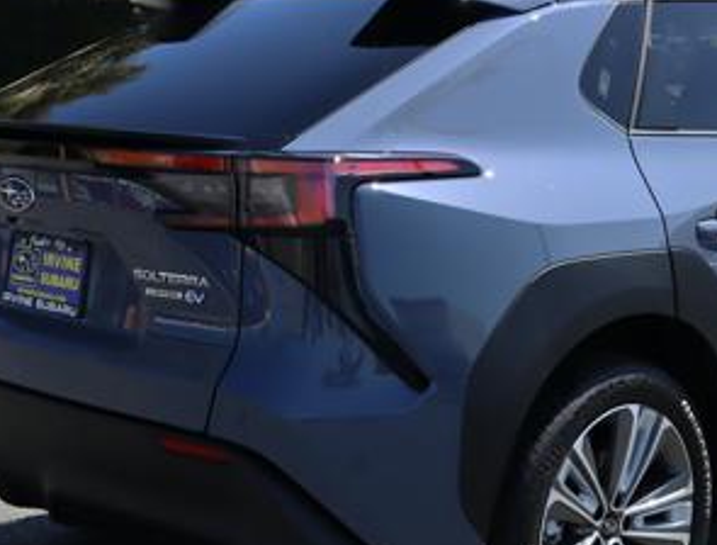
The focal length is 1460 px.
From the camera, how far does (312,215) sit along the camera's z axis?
299 cm

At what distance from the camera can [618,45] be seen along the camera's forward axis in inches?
143

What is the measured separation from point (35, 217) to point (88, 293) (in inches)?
10.4

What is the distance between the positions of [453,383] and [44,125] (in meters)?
1.18

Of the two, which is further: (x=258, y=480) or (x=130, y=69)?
(x=130, y=69)

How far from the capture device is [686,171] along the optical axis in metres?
3.60

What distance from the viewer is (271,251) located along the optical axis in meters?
3.03

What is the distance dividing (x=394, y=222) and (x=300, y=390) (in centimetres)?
39

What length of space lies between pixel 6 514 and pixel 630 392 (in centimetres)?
240

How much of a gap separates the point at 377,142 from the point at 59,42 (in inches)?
886

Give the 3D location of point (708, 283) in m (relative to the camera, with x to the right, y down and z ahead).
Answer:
(0.87, 0.03, 3.56)

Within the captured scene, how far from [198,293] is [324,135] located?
43 cm

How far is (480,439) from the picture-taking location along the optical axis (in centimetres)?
311

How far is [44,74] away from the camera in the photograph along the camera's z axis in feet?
13.3

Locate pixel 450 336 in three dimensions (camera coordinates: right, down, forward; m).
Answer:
(0.19, 0.14, 3.06)

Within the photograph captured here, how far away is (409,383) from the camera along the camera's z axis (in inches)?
120

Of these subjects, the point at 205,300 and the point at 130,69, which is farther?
the point at 130,69

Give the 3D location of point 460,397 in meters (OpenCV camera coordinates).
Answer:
(0.22, 0.26, 3.08)

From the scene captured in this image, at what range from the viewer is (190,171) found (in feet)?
10.2

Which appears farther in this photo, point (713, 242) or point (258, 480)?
point (713, 242)

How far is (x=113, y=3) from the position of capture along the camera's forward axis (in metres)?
24.3
